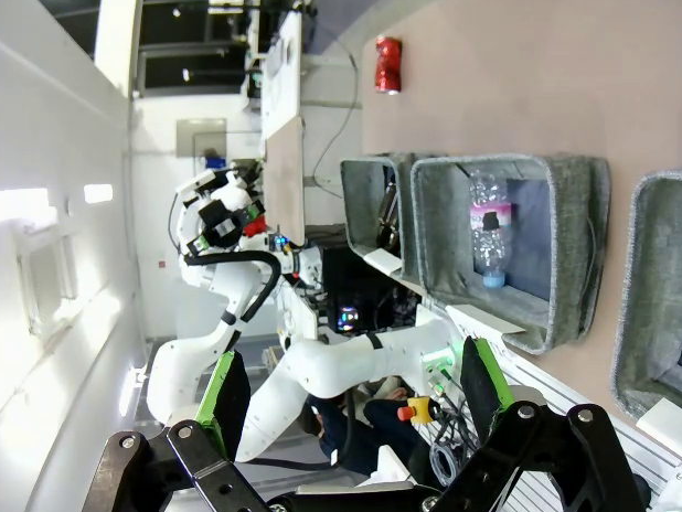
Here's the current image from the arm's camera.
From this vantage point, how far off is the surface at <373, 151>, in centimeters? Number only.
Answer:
101.1
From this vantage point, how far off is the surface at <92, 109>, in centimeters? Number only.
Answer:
329.8
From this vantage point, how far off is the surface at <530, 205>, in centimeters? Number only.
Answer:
50.6
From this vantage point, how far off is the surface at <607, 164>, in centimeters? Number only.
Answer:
37.6
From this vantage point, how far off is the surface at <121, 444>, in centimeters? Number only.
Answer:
10.1
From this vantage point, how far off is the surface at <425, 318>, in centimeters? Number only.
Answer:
105.3
